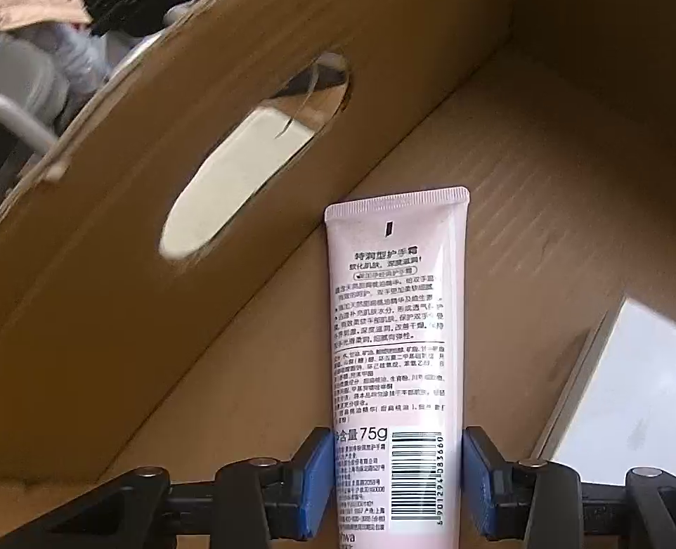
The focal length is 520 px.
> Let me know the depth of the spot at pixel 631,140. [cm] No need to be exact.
Maybe 19 cm.
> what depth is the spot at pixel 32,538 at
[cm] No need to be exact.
I'd say 6 cm.
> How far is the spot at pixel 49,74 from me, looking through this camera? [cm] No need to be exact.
38 cm, roughly.
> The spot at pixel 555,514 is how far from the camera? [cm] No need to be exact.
Estimated at 7 cm.
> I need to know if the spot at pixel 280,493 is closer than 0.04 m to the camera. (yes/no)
no
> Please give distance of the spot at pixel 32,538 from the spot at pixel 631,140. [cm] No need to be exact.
That's roughly 23 cm.
